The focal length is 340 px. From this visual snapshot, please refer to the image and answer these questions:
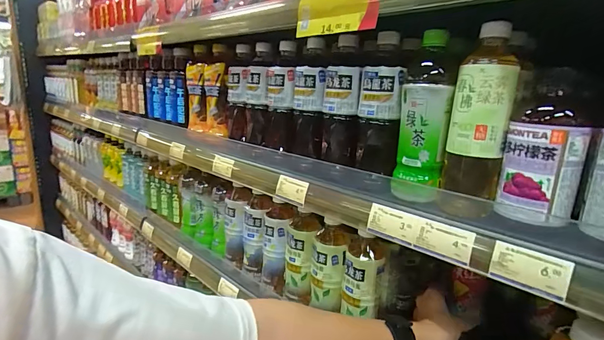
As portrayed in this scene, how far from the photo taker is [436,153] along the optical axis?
0.42 meters

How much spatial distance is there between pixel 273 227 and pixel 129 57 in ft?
2.41

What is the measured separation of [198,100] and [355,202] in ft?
1.52

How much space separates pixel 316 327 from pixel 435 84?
0.30 m

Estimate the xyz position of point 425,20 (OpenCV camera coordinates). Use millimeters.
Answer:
(144, -173, 395)

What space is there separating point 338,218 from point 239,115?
351 mm

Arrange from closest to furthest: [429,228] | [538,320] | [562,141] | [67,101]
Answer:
[562,141] → [429,228] → [538,320] → [67,101]

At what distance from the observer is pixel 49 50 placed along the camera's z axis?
1.54 m

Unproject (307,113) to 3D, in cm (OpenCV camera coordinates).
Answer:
(0.9, -9.1, 54.9)

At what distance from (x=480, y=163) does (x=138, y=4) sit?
925 millimetres

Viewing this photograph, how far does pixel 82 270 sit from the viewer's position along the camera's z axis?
0.730 feet

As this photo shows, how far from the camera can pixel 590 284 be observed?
0.31m

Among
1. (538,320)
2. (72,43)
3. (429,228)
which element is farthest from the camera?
(72,43)

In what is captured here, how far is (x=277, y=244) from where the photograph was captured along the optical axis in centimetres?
64.5

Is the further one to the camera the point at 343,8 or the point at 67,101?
the point at 67,101

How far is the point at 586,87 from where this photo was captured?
1.295 ft

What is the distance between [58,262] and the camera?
21.1 centimetres

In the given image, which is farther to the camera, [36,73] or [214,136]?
[36,73]

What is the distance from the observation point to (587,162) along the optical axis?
32.8cm

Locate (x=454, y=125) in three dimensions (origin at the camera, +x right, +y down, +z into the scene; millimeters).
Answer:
(176, -51, 392)

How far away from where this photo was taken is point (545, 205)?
1.127ft

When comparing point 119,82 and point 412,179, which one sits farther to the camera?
point 119,82

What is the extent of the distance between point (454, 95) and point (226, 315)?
336 mm
